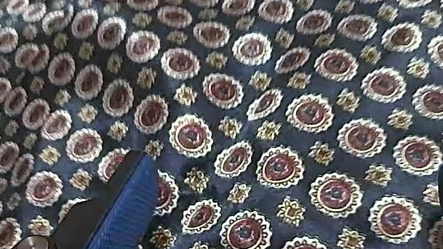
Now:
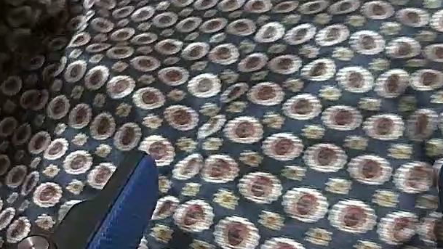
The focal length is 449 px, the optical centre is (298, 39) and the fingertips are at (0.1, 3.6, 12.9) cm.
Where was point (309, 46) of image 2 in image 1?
[387, 6]
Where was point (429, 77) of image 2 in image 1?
out of view
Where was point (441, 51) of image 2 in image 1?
out of view
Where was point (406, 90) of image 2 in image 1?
out of view
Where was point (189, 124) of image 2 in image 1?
[233, 101]
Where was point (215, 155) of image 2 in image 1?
[273, 147]
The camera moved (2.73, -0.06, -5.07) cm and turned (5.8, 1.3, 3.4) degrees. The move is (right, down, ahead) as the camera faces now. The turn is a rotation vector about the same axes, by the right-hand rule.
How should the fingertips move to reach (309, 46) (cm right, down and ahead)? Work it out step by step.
Same point in image 1: (387, 6)
Lens distortion: small
Corrected for the turn = (387, 6) rotated by (-5.8, -1.3, -3.4) degrees = (375, 47)
Disparity in x = 375 - 309 = 66 px
Pixels from centre = 375 - 298 = 77 px
Depth = (focal length × move right - pixels from centre × move ahead) / disparity = (449 × 2.73 - 77 × (-5.07)) / 66 = (1225.77 - (-390.39)) / 66 = 1616.16 / 66 = 24.5 cm
Right of the camera = (x - centre x) × depth / focal length = (309 - 298) × 24.5 / 449 = 0.6 cm
Down from the camera = (y - centre y) × depth / focal length = (46 - 39) × 24.5 / 449 = 0.4 cm
From the fingertips = (right, down, depth) - fingertips = (0.6, 0.4, 24.5) - (0.1, 3.6, 12.9) = (0.5, -3.2, 11.6) cm
Between the fingers? no
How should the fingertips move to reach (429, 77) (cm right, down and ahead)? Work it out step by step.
Same point in image 1: out of view, so can't triangulate
Estimated depth ≈ 20.2 cm
Right of the camera ≈ 6.1 cm
Down from the camera ≈ 1.7 cm
From the fingertips = (right, down, depth) - fingertips = (6.1, 1.7, 20.2) - (0.1, 3.6, 12.9) = (6.0, -1.9, 7.3) cm
Between the fingers? no
